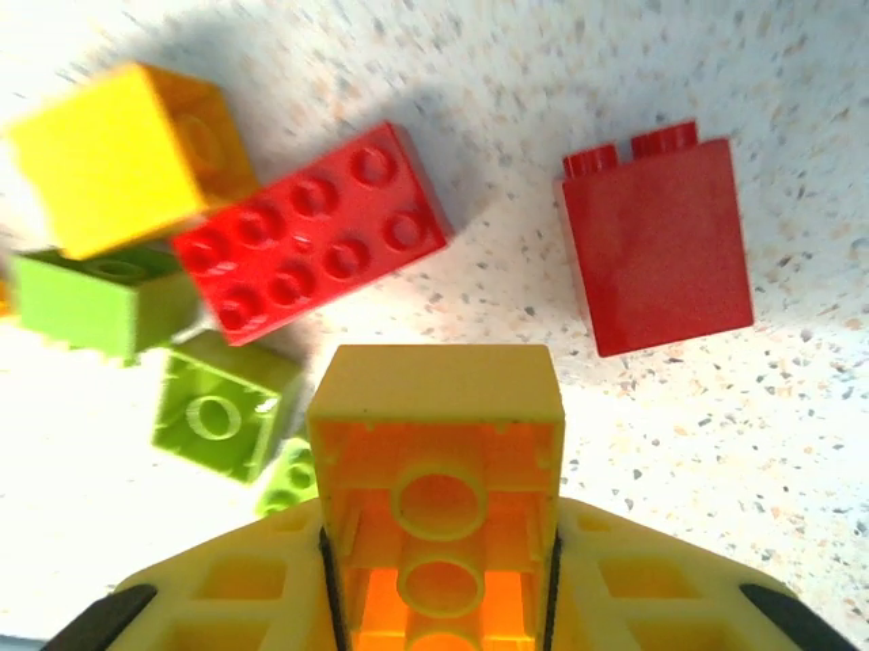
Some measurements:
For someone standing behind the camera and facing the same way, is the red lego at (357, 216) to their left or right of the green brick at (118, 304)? Right.
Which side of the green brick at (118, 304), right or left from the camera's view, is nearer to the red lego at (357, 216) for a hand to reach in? Right.
